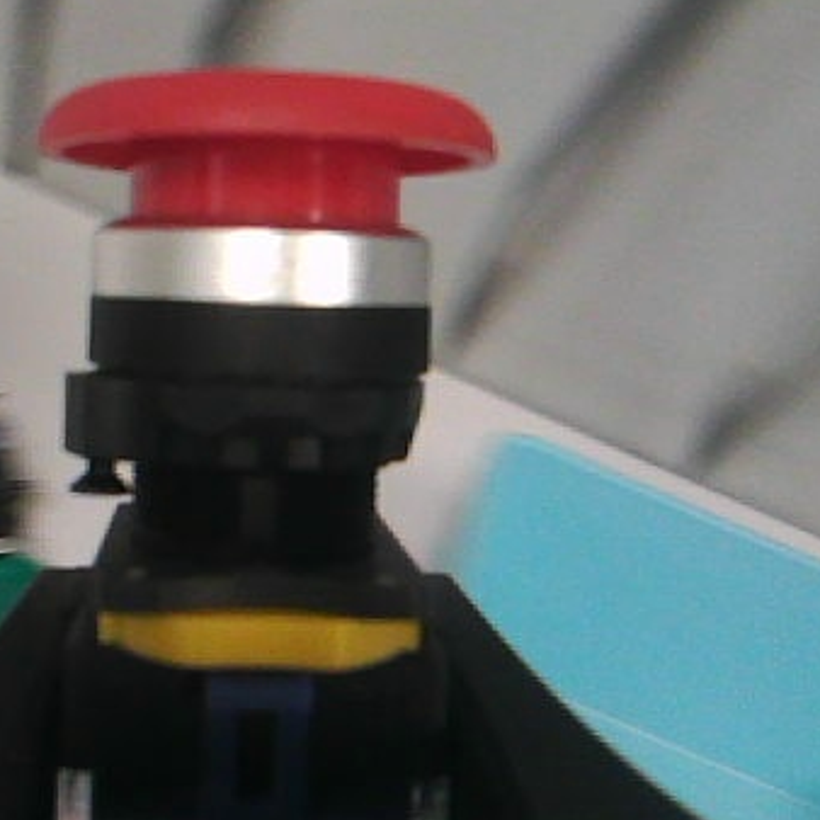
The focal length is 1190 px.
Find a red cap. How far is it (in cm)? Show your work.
Location: (280, 149)
Opposite edges: (39, 142), (490, 155)
Size in pixels = sqrt((490 - 39)^2 + (155 - 142)^2) = 451 px
Physical size: about 3.7 cm
Depth = focal length * physical size / size in pixels = 1190 * 3.7 / 451 = 9.8 cm
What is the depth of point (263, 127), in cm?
8.9
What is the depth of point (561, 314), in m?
0.467
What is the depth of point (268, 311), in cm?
9.2
